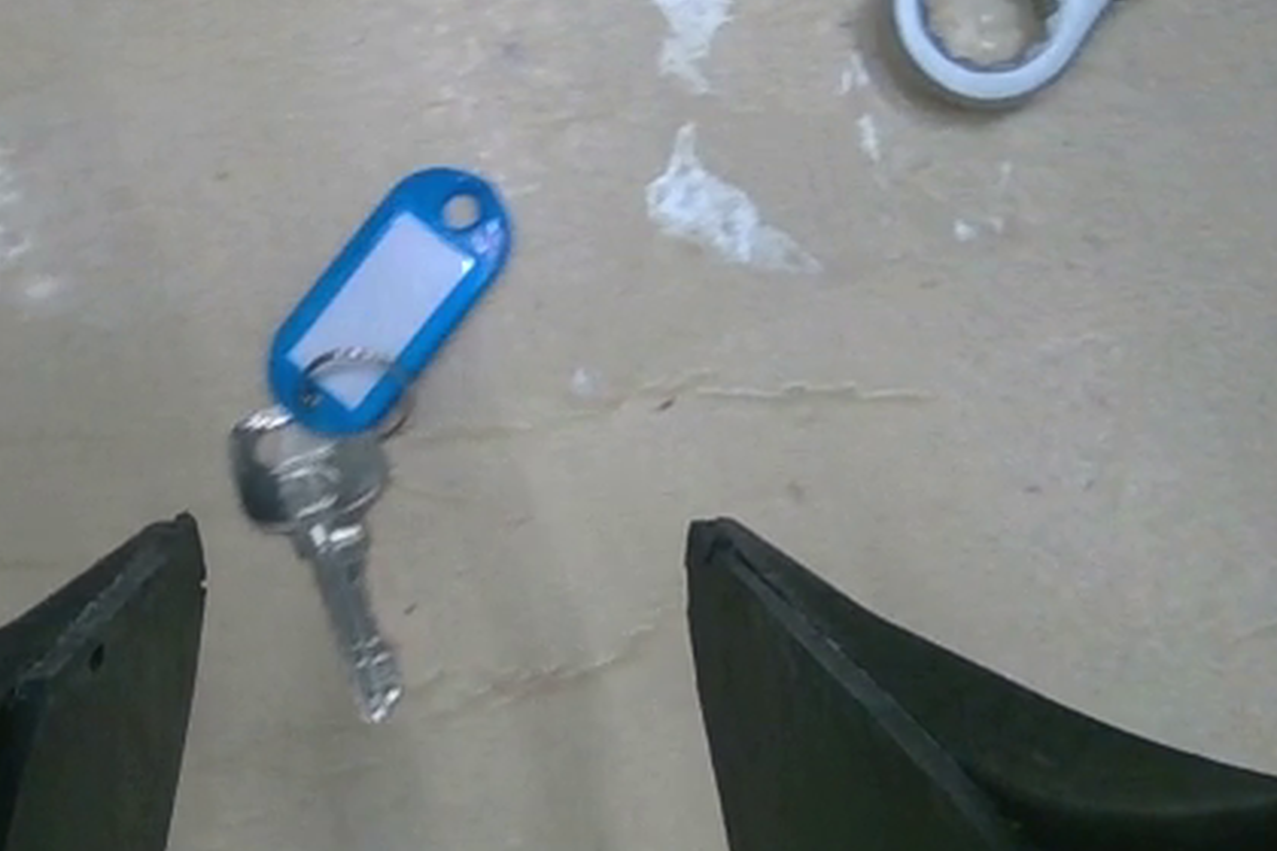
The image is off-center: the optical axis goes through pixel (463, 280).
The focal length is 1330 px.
How many cm is the blue-tagged key from the camera along each axis? The axes are x right, y down, z forward; give signed x, y, z.

(-1.5, 0.7, 21.1)

